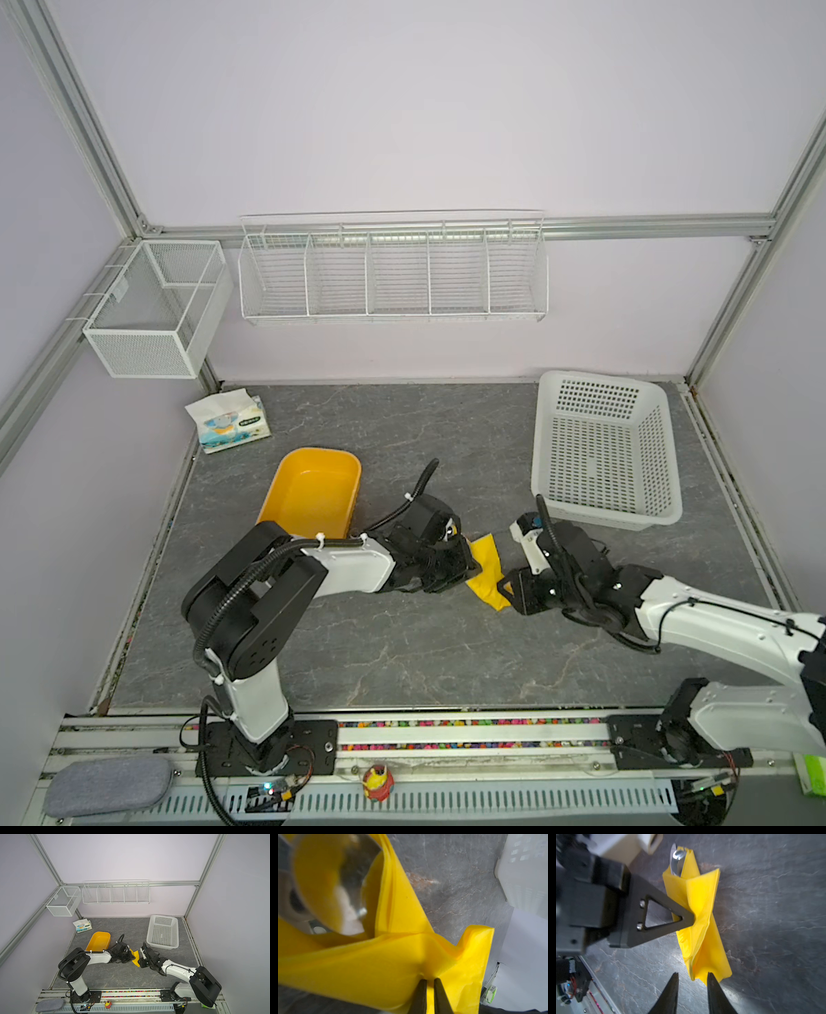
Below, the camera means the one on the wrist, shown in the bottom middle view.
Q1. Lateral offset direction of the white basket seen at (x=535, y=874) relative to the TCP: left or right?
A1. right

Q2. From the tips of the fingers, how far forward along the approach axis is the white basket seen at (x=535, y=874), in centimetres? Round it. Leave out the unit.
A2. 8

